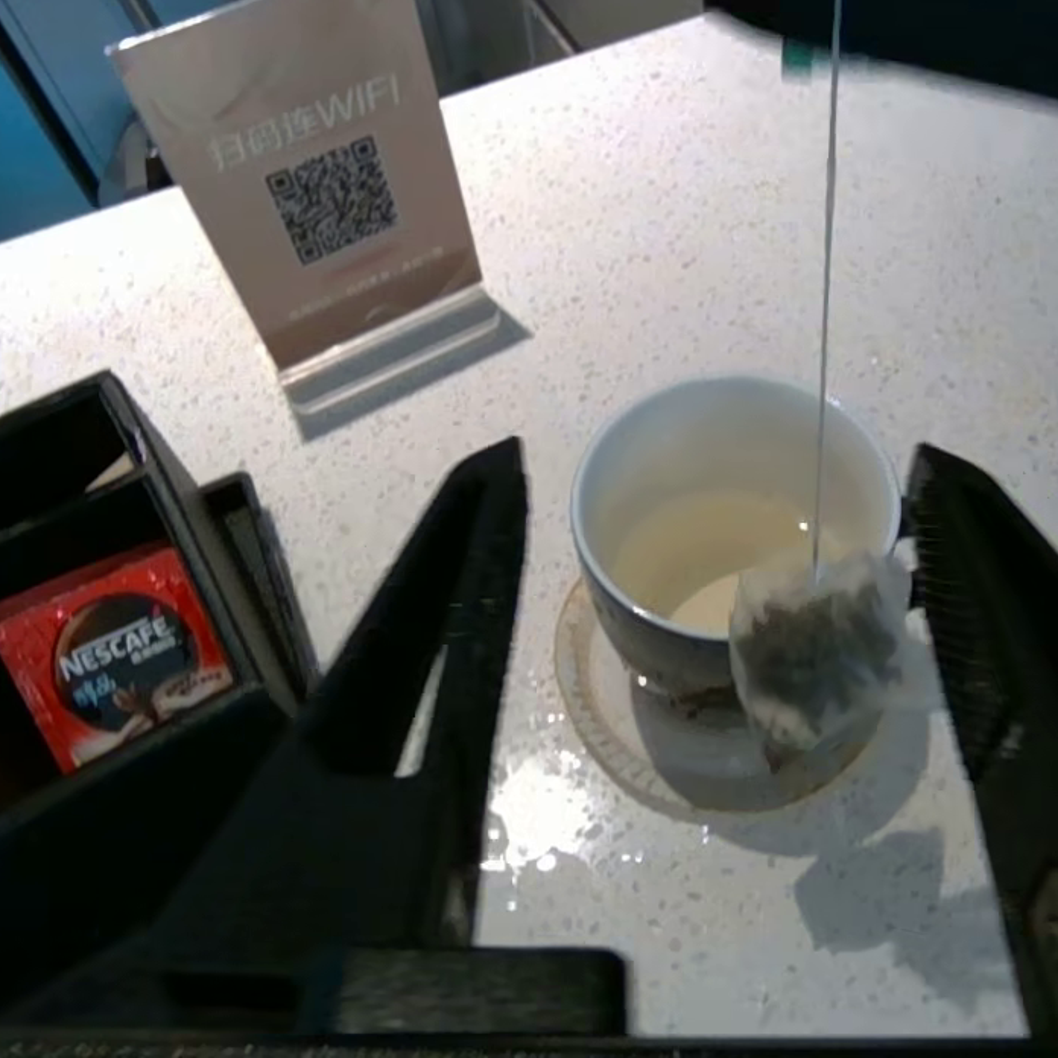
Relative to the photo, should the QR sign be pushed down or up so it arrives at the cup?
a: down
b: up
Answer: a
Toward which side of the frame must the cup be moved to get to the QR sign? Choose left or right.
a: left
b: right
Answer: a
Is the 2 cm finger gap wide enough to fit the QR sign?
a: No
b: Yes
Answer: a
